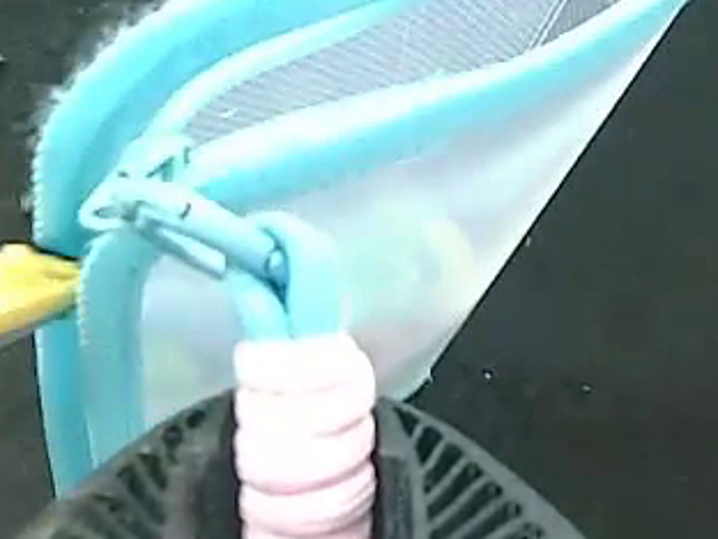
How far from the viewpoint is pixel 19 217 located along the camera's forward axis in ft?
1.13

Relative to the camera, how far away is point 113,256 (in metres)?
0.14

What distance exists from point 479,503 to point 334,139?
0.06 m

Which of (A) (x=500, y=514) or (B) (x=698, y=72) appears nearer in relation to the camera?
(A) (x=500, y=514)

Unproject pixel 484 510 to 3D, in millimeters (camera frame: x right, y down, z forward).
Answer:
(13, 25, 109)

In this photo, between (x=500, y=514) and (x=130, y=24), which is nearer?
(x=500, y=514)

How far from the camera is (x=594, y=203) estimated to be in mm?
394

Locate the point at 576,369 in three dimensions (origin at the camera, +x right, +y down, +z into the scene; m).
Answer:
(0.076, 0.035, 0.363)

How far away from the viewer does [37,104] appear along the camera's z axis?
36.4 centimetres

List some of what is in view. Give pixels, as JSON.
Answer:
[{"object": "slider", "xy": [132, 196]}]

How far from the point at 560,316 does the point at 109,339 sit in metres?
0.25

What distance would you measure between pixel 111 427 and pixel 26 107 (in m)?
0.24

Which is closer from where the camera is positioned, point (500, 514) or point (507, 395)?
point (500, 514)

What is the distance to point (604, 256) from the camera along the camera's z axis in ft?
1.26

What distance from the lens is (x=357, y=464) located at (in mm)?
121

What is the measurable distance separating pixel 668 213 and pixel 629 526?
123mm

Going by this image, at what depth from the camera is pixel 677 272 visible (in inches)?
15.31

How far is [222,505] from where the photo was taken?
11.9 cm
